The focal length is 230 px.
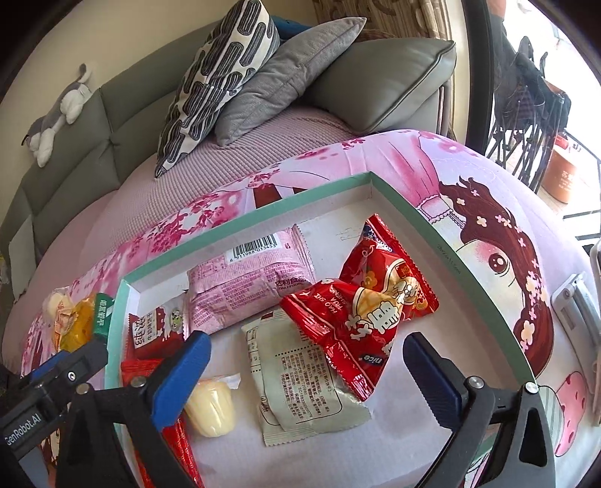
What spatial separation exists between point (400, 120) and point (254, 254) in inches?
14.47

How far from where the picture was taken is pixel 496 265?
139 mm

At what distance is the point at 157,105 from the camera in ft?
1.927

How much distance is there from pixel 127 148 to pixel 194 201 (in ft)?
2.336

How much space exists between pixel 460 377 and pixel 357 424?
6.8 cm

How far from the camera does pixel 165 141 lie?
0.369 m

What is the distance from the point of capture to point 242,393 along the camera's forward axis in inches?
5.26

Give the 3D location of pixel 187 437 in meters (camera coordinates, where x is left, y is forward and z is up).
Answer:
(0.085, 0.116, -0.124)

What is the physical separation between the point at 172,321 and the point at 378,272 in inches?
5.78

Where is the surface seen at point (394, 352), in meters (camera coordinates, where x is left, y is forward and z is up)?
(-0.056, 0.129, -0.054)

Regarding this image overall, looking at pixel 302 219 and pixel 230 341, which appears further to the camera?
pixel 302 219

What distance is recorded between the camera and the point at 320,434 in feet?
0.358

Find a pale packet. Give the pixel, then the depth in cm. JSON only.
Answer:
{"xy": [301, 379], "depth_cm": 11.6}

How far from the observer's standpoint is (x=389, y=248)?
129mm

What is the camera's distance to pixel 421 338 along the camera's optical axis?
93mm

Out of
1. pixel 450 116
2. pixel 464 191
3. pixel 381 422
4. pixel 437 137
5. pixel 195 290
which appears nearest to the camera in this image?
pixel 381 422

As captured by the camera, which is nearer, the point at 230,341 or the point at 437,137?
the point at 230,341

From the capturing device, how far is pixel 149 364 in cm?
13.4
